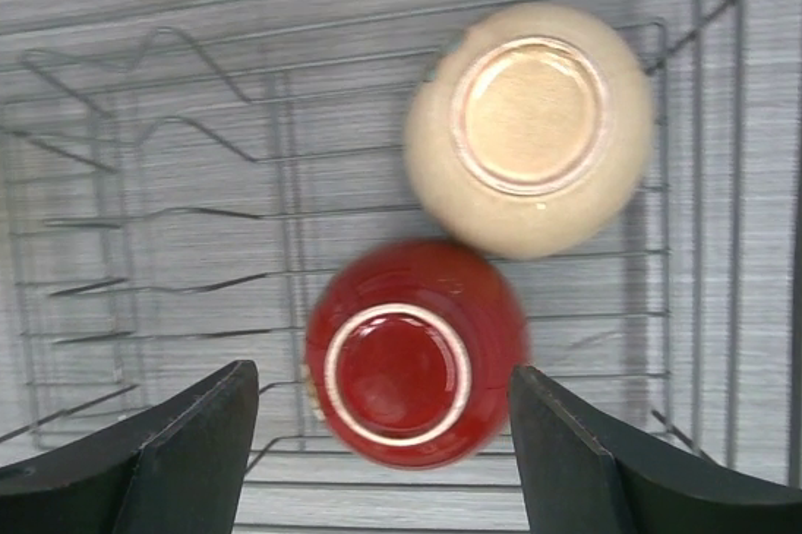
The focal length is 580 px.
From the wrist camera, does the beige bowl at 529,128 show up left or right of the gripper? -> Right.
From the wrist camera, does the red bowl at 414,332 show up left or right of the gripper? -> Right.
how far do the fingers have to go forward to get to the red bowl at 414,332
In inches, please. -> 2.3 in.
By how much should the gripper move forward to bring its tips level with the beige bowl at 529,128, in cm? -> 11.2 cm.
